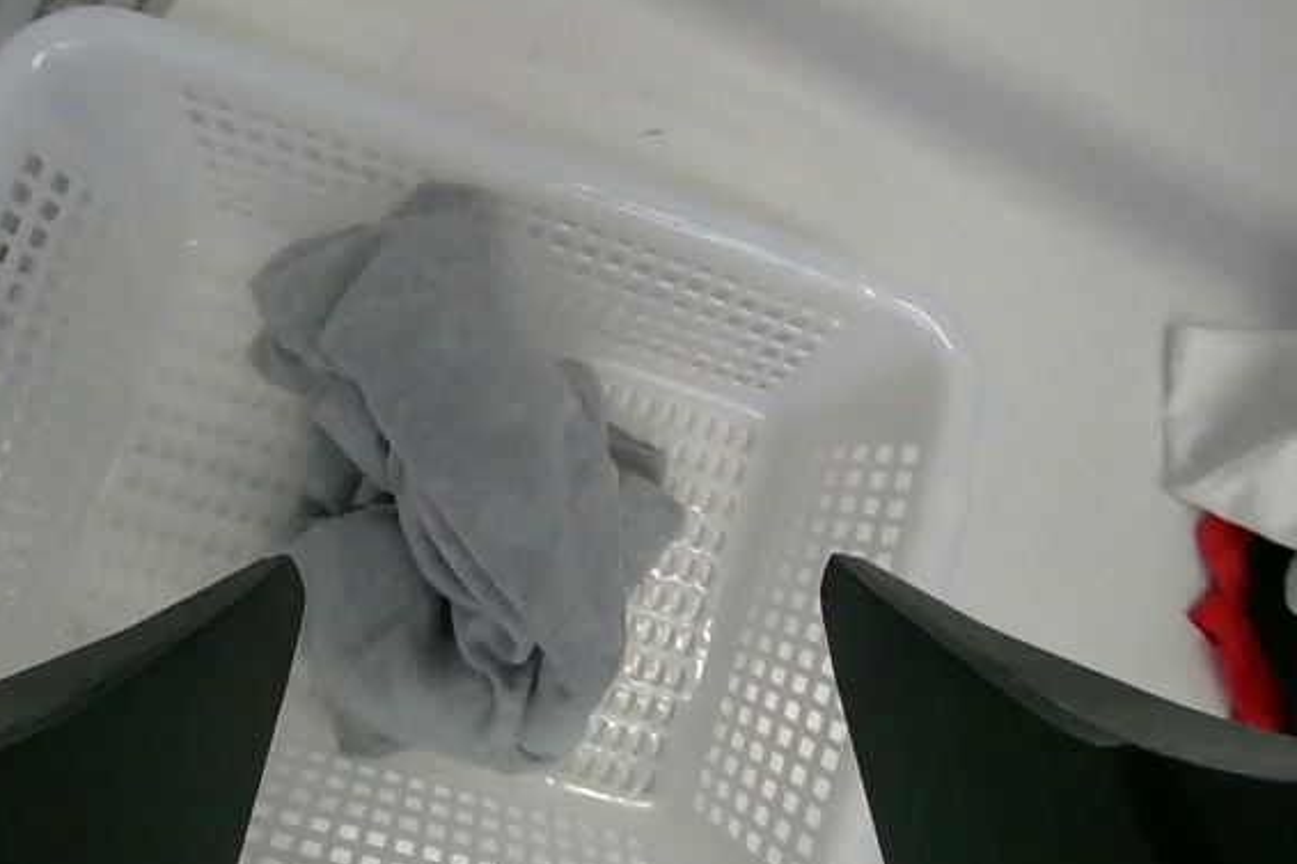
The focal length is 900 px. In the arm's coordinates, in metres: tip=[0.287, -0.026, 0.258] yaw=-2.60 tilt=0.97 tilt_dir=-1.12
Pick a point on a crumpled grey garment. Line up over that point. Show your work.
Crumpled grey garment: pixel (473, 505)
Going straight down, the gripper lands at: (502, 557)
Error right in the image ≈ -0.011 m
Error up in the image ≈ 0.019 m
Image right, in the arm's axes = (cos(yaw), sin(yaw)) = (cos(-2.60), sin(-2.60)) = (-0.857, -0.516)
Image up, in the arm's axes = (-sin(yaw), cos(yaw)) = (0.516, -0.857)
Move = error right × image right + error up × image up = -0.011 × (-0.857, -0.516) + 0.019 × (0.516, -0.857) = (0.019, -0.011) m
New position = tip + move = (0.287, -0.026) + (0.019, -0.011) = (0.306, -0.037) m
Distance to move = √(0.019² + (-0.011)²) = 0.022 m
Already lined up (within 0.02 m)? 0.022 ≥ 0.02, so no
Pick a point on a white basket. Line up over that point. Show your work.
White basket: pixel (908, 347)
Going straight down, the gripper lands at: (502, 557)
Error right in the image ≈ 0.145 m
Error up in the image ≈ 0.076 m
Image right, in the arm's axes = (cos(yaw), sin(yaw)) = (cos(-2.60), sin(-2.60)) = (-0.857, -0.516)
Image up, in the arm's axes = (-sin(yaw), cos(yaw)) = (0.516, -0.857)
Move = error right × image right + error up × image up = 0.145 × (-0.857, -0.516) + 0.076 × (0.516, -0.857) = (-0.085, -0.140) m
New position = tip + move = (0.287, -0.026) + (-0.085, -0.140) = (0.202, -0.166) m
Distance to move = √((-0.085)² + (-0.140)²) = 0.164 m
Already lined up (within 0.02 m)? 0.164 ≥ 0.02, so no
